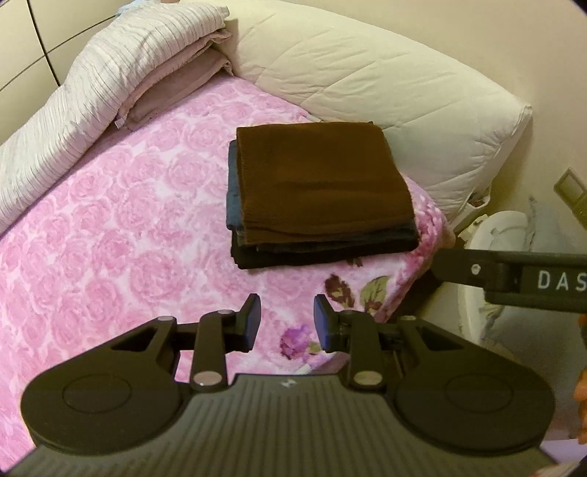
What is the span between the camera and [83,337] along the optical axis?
0.405 metres

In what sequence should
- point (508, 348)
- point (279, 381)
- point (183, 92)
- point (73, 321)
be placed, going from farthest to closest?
point (183, 92)
point (73, 321)
point (508, 348)
point (279, 381)

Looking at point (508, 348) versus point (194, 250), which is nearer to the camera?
point (508, 348)

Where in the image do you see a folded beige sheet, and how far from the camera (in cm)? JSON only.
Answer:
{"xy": [176, 84], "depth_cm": 73.1}

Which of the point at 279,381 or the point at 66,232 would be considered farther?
the point at 66,232

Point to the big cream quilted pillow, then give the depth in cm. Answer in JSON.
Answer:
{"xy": [385, 84], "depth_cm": 49.6}

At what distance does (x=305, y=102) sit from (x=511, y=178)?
603mm

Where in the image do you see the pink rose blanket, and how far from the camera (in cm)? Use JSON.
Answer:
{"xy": [110, 228], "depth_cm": 53.8}

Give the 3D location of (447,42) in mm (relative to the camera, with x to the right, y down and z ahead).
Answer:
(356, -437, 426)

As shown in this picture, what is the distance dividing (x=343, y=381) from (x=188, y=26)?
887mm

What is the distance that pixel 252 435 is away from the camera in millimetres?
44

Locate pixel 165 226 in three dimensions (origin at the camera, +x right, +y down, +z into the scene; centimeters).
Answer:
(-25.6, -2.0, 53.2)

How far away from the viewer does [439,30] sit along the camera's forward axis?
0.419 m

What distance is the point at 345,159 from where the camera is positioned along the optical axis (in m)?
0.415

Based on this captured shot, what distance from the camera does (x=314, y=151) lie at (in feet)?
1.374

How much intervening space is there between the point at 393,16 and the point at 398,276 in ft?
1.991

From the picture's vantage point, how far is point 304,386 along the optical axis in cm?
6.0

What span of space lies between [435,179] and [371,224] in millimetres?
274

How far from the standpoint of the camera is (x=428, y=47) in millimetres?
456

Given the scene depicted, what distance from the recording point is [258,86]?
0.787 meters
